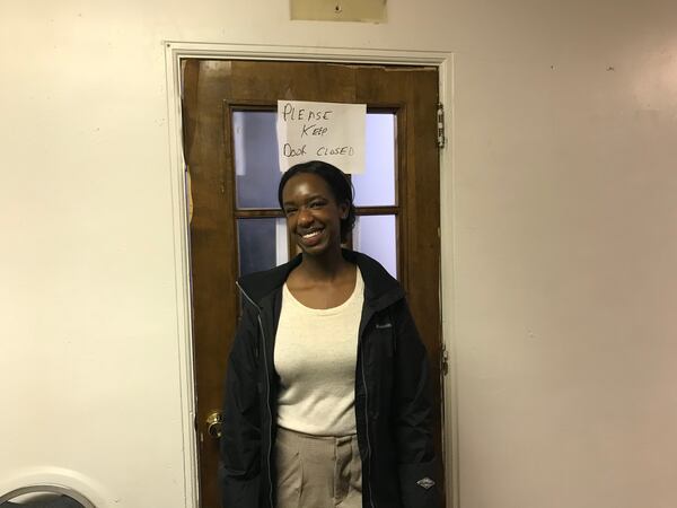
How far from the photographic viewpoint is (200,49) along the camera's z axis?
120cm

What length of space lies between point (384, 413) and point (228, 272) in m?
0.54

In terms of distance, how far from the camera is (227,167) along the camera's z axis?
1242 mm

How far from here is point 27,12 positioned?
1148 millimetres

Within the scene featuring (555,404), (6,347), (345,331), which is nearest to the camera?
(345,331)

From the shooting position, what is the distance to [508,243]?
1358mm

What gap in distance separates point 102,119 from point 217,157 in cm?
29

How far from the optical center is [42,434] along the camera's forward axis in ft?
3.93

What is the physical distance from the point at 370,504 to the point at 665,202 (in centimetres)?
123

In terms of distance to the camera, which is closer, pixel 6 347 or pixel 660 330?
pixel 6 347

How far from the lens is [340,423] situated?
1.00 m

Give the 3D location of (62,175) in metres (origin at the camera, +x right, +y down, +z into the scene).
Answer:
(-0.69, -0.19, 1.18)

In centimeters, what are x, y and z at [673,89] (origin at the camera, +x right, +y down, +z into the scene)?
(101, -50, 143)

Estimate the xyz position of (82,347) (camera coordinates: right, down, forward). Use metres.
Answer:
(-0.65, 0.24, 1.20)

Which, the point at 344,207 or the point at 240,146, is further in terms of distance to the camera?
the point at 240,146

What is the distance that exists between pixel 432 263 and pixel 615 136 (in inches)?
26.6

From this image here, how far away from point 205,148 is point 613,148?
1.17 m

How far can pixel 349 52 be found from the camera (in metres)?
1.26

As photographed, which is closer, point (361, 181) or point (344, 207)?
point (344, 207)

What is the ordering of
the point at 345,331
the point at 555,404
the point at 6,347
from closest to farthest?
1. the point at 345,331
2. the point at 6,347
3. the point at 555,404

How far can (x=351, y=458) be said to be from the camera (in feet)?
3.34

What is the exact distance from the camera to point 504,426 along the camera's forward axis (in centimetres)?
138

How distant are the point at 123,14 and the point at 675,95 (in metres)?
1.58
